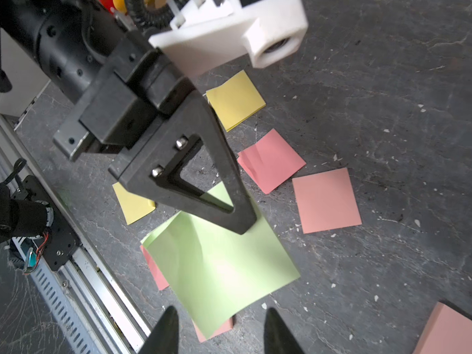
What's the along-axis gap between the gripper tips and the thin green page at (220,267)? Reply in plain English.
In the gripper's forward direction, the gap from the tips to the thin green page at (220,267) measures 0.051 m.
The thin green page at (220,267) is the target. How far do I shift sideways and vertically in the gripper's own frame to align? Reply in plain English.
Aligning the claw with the thin green page at (220,267) in the gripper frame takes 0.003 m left and 0.024 m down.
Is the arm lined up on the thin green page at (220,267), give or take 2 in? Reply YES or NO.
YES
